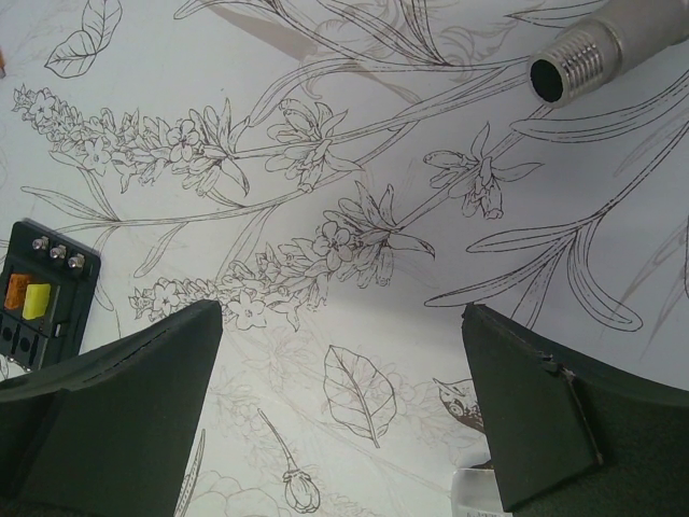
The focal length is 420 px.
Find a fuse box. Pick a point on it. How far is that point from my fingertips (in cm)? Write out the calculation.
Where the fingertips would meet: at (331, 312), depth ~ 14.9 cm
Fuse box: at (43, 291), depth ~ 22.6 cm
Ahead = object depth - fingertip depth = 22.6 - 14.9 = 7.7 cm
Right of the fingertips ~ -15.9 cm
Down from the fingertips ~ -0.1 cm
Total distance = sqrt(ahead**2 + right**2 + down**2) = sqrt(7.7**2 + (-15.9)**2 + (-0.1)**2) = 17.7 cm
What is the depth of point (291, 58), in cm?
20.3
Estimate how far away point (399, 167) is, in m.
0.187
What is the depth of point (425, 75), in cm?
18.3
